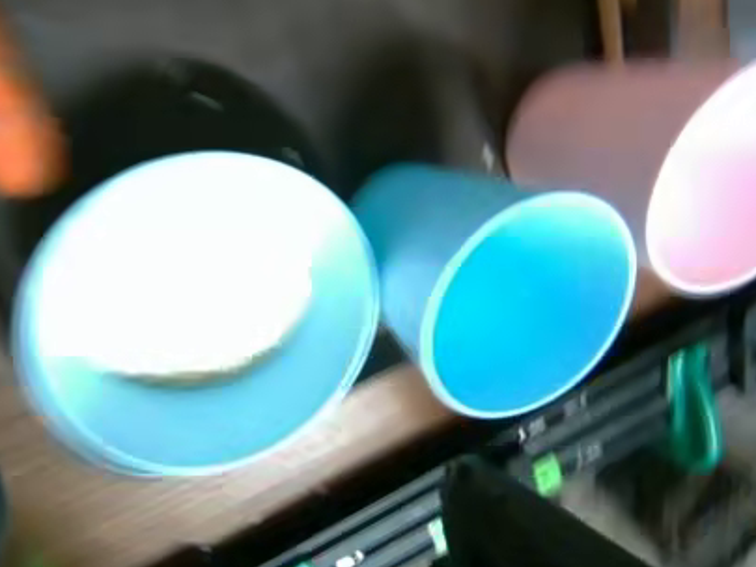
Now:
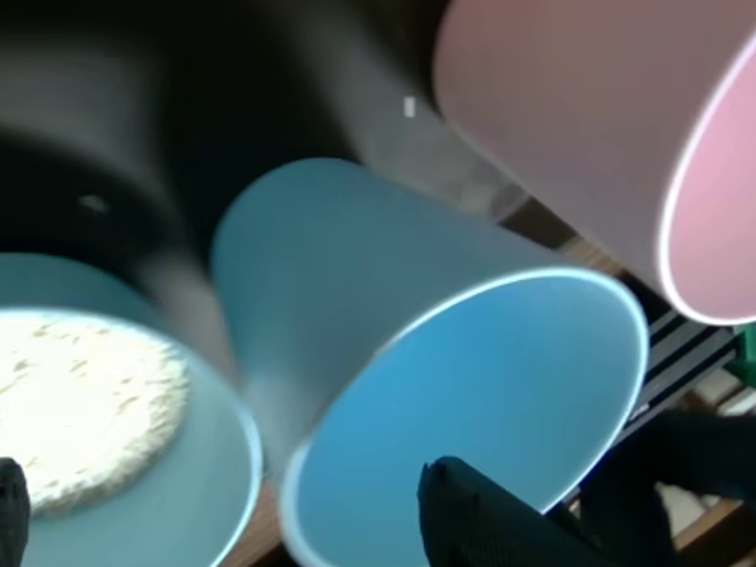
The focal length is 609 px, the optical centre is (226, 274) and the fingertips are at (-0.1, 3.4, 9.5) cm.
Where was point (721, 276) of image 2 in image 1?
[686, 257]
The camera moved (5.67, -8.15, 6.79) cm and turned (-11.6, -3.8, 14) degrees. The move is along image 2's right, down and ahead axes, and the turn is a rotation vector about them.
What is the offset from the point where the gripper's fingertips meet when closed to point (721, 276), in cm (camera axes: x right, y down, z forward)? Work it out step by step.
Same point in image 1: (686, 257)
Lens distortion: small
Without the rotation = (686, 257) rotated by (11.6, 3.8, -14) degrees = (741, -2)
Parallax in y = -2 - 276 = -278 px
Pixels from centre = -2 - 274 = -276 px
Depth = (focal length * move down - pixels from centre * move ahead) / parallax = (609 * (-8.15) - (-276) * 6.79) / (-278) = (-4963.35 - (-1874.04)) / (-278) = -3089.31 / (-278) = 11.1 cm
Right of the camera ≈ 9.2 cm
Down from the camera ≈ 0.0 cm
Offset = (right, down, depth) - fingertips = (9.2, 0.0, 11.1) - (-0.1, 3.4, 9.5) = (9.3, -3.4, 1.6) cm
Between the fingers? no
